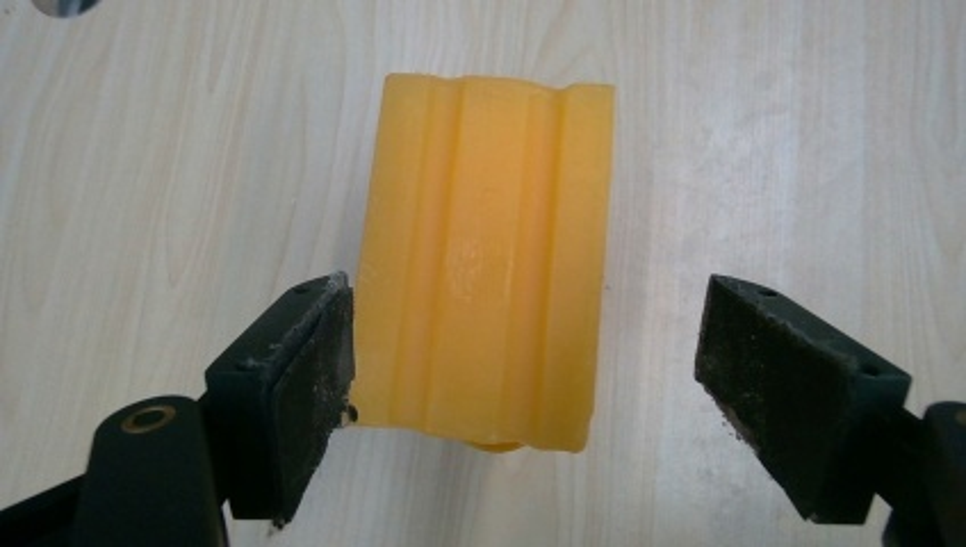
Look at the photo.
The yellow-orange rectangular block: how wide?
about 7 cm
Please tell me how long the yellow-orange rectangular block is.
about 10 cm
Guess how far the yellow-orange rectangular block is from the lens.
about 14 cm
